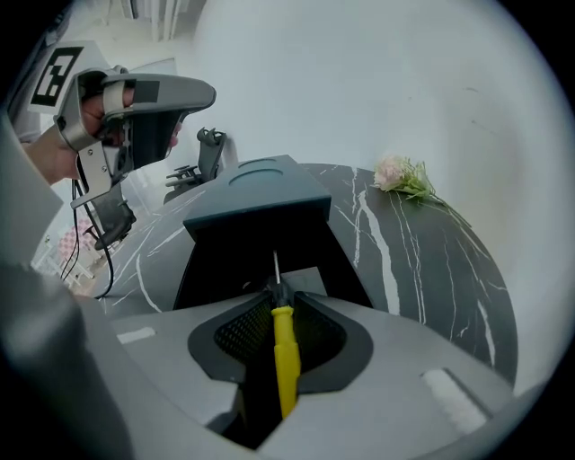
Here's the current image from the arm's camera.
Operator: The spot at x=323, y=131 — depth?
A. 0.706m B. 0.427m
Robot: B
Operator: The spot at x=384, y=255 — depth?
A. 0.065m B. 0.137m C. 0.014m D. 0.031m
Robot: B
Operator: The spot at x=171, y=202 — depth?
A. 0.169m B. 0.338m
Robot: B
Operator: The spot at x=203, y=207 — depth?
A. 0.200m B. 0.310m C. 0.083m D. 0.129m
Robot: D
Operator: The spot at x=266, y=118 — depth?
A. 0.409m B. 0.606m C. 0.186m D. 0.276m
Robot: B
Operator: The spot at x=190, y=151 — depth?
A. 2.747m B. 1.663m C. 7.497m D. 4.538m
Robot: B
